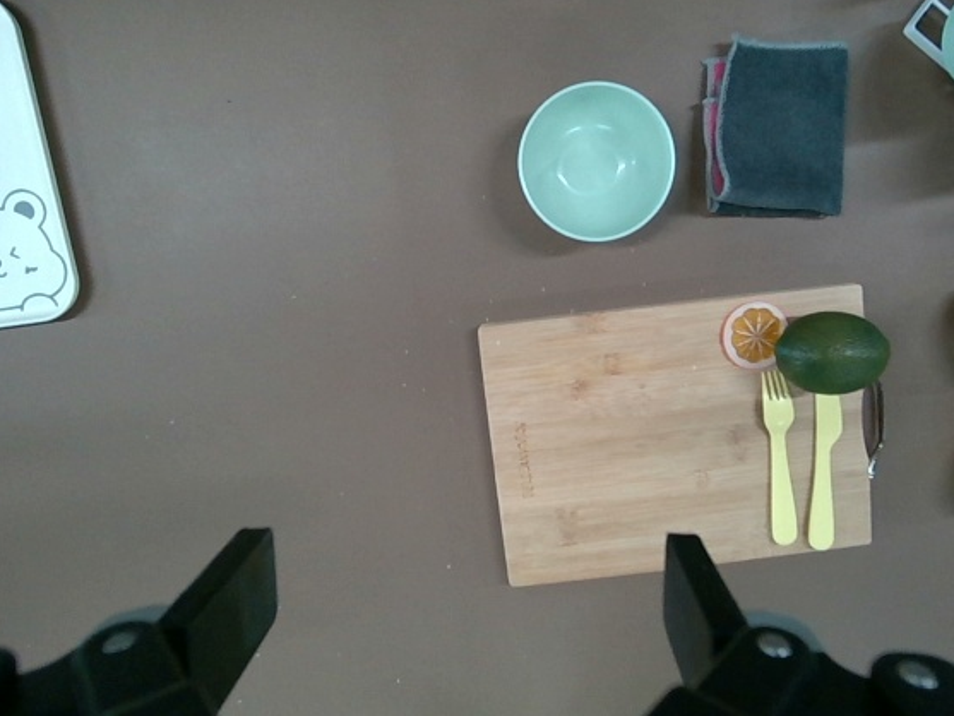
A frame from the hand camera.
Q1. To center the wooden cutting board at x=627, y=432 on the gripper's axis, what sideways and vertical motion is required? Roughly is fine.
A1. Right 4 in, down 4 in.

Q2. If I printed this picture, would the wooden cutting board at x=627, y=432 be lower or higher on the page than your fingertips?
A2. Higher.

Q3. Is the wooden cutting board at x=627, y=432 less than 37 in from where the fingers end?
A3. Yep.

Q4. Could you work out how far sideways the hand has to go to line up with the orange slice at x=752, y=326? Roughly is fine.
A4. Right 8 in.

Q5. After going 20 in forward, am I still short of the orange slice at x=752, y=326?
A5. Nope.

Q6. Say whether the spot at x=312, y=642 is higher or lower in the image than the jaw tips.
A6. Lower.

